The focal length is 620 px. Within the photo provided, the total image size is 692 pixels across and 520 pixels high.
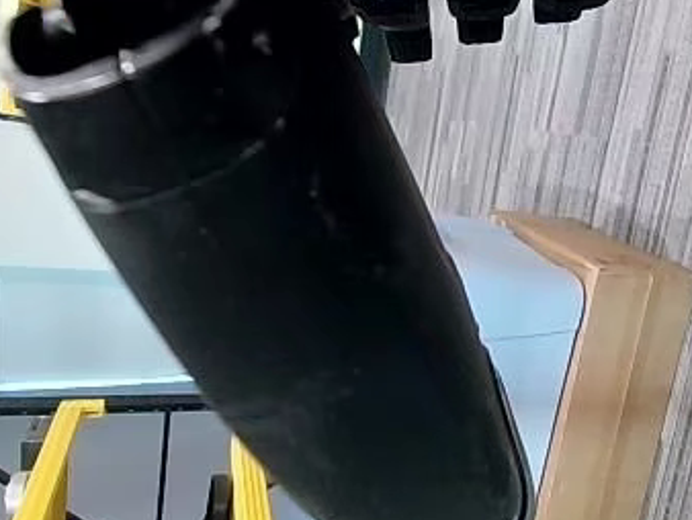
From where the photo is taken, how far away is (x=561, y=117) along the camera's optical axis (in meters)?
1.243

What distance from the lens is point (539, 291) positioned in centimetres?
84.0

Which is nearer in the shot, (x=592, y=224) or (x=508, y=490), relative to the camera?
(x=508, y=490)

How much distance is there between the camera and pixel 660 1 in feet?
3.145

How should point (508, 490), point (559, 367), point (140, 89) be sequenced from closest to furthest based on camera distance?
point (140, 89)
point (508, 490)
point (559, 367)

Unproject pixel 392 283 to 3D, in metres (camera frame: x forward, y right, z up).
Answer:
(0.072, 0.006, -0.003)

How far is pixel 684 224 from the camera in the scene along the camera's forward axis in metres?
0.900

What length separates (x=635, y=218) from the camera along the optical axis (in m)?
1.011

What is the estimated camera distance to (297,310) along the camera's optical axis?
0.231 feet

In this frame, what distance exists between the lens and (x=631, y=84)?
1031 millimetres

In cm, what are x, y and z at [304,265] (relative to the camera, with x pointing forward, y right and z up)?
(6.8, -0.4, 0.0)

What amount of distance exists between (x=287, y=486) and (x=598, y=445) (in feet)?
3.141

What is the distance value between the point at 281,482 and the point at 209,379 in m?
0.022

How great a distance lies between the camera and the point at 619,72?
41.88 inches

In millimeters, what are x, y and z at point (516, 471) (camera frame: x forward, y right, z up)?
(97, 27, -33)

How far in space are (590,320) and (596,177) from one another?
1.239 feet

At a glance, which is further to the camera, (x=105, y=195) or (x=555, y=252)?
(x=555, y=252)

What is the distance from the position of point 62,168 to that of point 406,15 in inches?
3.07

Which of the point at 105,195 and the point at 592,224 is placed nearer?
the point at 105,195

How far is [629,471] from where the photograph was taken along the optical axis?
94.9cm

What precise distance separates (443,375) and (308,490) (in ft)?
0.086

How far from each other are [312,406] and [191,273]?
0.023 m

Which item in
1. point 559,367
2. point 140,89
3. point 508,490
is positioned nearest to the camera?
point 140,89
